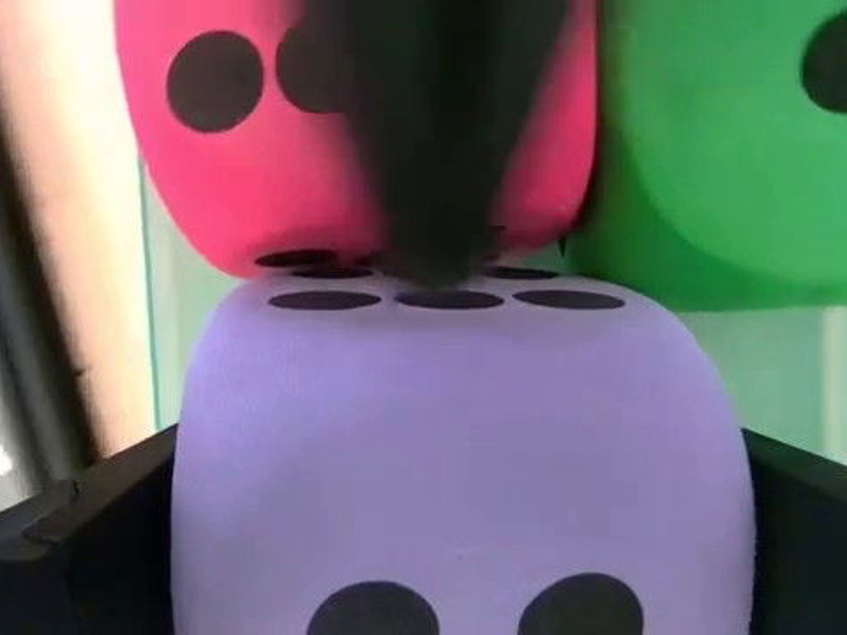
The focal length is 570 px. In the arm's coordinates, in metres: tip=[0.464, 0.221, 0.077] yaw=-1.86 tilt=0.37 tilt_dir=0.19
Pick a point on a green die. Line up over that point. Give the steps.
Green die: pixel (775, 159)
Where the gripper would land: (442, 422)
Error right in the picture ≈ 0.049 m
Error up in the picture ≈ 0.043 m
Picture right, in the arm's axes = (cos(yaw), sin(yaw)) = (cos(-1.86), sin(-1.86)) = (-0.285, -0.958)
Picture up, in the arm's axes = (-sin(yaw), cos(yaw)) = (0.958, -0.285)
Move = error right × picture right + error up × picture up = 0.049 × (-0.285, -0.958) + 0.043 × (0.958, -0.285) = (0.027, -0.059) m
Target = tip + move = (0.464, 0.221) + (0.027, -0.059) = (0.491, 0.162) m
Distance to move = √(0.027² + (-0.059)²) = 0.065 m
Lined up before moving (within 0.02 m)? 0.065 ≥ 0.02, so no
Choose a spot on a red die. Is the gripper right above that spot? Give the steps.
Red die: pixel (262, 159)
Where the gripper would land: (442, 422)
Error right in the picture ≈ -0.021 m
Error up in the picture ≈ 0.041 m
Picture right, in the arm's axes = (cos(yaw), sin(yaw)) = (cos(-1.86), sin(-1.86)) = (-0.285, -0.958)
Picture up, in the arm's axes = (-sin(yaw), cos(yaw)) = (0.958, -0.285)
Move = error right × picture right + error up × picture up = -0.021 × (-0.285, -0.958) + 0.041 × (0.958, -0.285) = (0.045, 0.008) m
Target = tip + move = (0.464, 0.221) + (0.045, 0.008) = (0.509, 0.229) m
Distance to move = √(0.045² + 0.008²) = 0.046 m
Lined up (within 0.02 m)? 0.046 ≥ 0.02, so no
